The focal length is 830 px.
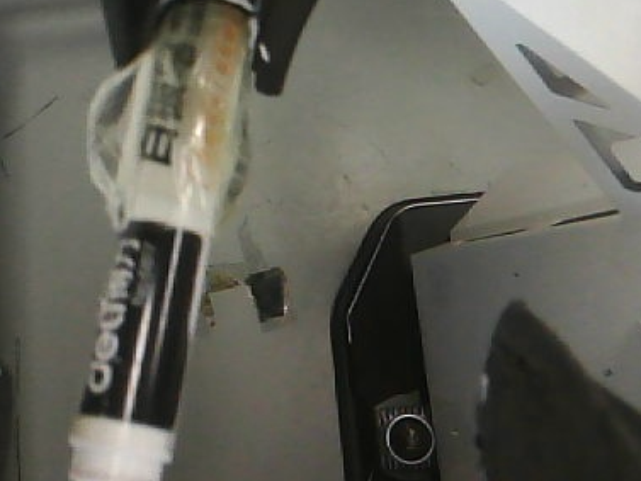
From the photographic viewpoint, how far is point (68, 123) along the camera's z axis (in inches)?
43.89

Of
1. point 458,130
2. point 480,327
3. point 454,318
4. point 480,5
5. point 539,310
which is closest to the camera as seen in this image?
point 480,5

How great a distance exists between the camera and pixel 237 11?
13.0cm

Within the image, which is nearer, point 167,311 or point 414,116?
point 167,311

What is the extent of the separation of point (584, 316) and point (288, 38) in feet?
1.662

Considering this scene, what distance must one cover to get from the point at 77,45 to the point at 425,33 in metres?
0.485

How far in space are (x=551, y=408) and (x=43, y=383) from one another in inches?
41.03

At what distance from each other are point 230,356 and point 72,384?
0.675 feet

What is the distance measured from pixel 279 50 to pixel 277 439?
3.129 ft

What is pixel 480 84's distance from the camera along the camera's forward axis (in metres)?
1.137

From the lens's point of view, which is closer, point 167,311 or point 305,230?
point 167,311

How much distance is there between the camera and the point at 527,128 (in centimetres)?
112.5

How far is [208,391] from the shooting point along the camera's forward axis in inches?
41.62

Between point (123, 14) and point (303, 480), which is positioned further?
point (303, 480)

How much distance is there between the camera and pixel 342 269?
1088 mm

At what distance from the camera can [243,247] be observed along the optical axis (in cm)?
109.1

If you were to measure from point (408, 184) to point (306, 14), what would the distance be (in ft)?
3.236

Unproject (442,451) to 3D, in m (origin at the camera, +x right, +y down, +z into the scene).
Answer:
(0.119, 0.206, 0.848)

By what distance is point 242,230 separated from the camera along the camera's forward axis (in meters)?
1.095

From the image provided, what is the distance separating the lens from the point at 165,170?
0.397ft

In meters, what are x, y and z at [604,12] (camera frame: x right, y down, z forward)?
(0.130, -0.105, 0.396)

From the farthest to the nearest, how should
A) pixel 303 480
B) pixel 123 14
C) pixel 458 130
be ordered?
pixel 458 130
pixel 303 480
pixel 123 14

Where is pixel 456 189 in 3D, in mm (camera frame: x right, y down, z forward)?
(177, -67, 1109)
